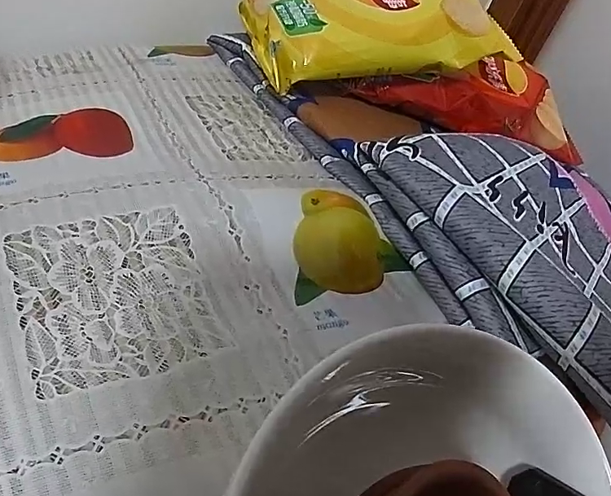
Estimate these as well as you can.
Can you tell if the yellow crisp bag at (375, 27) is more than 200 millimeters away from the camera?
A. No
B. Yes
B. Yes

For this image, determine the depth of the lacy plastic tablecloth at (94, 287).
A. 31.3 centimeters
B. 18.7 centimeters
B. 18.7 centimeters

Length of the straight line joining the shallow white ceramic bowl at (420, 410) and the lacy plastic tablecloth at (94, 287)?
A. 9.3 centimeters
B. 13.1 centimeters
B. 13.1 centimeters

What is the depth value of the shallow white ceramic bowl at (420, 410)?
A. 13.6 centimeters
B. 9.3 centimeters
A. 13.6 centimeters

